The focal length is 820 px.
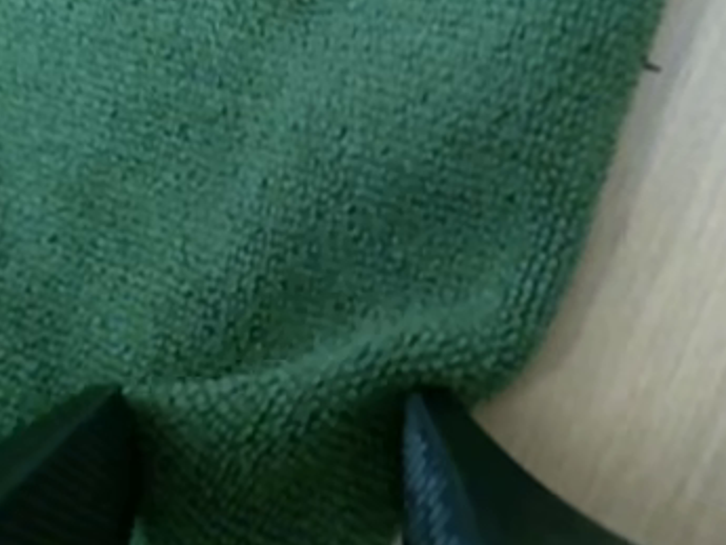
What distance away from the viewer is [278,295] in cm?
11.9

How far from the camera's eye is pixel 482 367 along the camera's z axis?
112mm

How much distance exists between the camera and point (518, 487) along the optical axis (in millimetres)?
85

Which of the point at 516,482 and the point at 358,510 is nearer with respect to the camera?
the point at 516,482

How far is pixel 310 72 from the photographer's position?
11.9 centimetres

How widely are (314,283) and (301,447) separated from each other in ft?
0.075

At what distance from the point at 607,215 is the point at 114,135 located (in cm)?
7.5

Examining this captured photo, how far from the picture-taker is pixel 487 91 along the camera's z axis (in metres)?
0.110

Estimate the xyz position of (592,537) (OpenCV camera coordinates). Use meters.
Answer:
(0.020, 0.023, 0.074)

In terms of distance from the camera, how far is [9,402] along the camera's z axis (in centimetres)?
12.8

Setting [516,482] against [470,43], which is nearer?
[516,482]

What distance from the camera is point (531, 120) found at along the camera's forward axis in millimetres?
110

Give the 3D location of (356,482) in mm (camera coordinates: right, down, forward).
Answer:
(-1, 29, 118)

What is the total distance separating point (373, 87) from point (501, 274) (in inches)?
1.26

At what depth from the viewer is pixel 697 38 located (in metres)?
0.113

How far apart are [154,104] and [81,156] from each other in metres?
0.015

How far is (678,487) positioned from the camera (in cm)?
11.3

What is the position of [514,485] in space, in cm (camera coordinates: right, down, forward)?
(1.5, 2.2, 8.5)

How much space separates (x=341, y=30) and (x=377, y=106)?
0.047 ft

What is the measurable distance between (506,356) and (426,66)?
0.137 ft

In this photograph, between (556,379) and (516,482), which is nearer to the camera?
(516,482)
